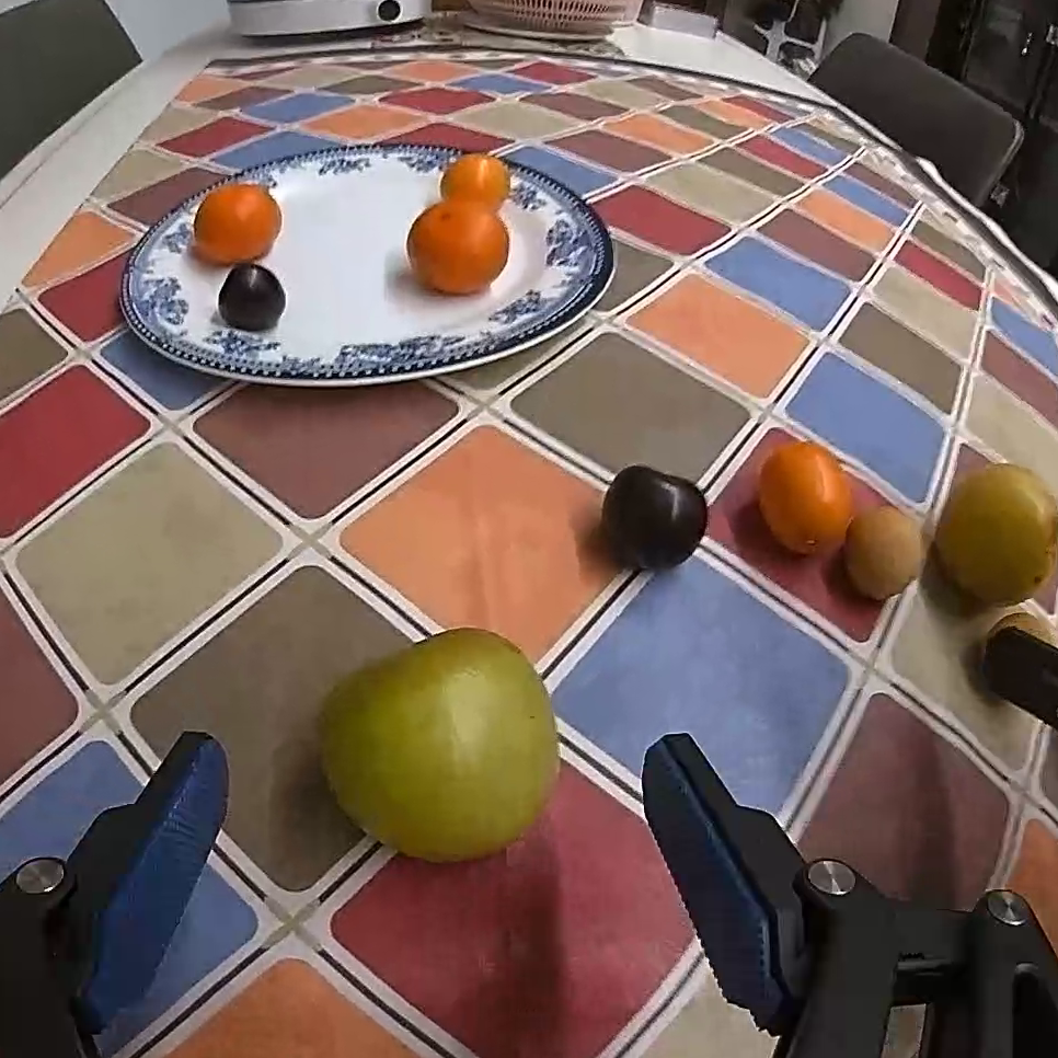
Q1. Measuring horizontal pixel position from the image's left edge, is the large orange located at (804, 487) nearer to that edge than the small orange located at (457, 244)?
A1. no

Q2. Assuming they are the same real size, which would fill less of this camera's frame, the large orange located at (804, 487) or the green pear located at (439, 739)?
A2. the large orange

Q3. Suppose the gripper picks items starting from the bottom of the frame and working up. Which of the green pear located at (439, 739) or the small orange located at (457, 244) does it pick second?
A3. the small orange

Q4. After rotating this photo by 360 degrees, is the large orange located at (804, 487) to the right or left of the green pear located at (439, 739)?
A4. right

